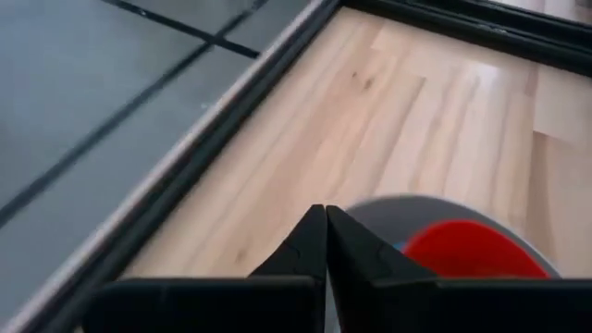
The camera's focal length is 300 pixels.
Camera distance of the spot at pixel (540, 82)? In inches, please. Roughly 12.8 inches
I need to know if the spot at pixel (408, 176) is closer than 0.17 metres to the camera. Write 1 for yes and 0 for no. 0
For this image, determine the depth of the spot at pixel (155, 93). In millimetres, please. Roughly 1509 millimetres
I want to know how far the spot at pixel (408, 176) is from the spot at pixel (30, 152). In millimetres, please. Roughly 1647 millimetres
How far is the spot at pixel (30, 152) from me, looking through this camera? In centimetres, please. Roughly 130.1 centimetres
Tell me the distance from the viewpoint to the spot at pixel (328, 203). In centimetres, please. Roughly 23.9 centimetres
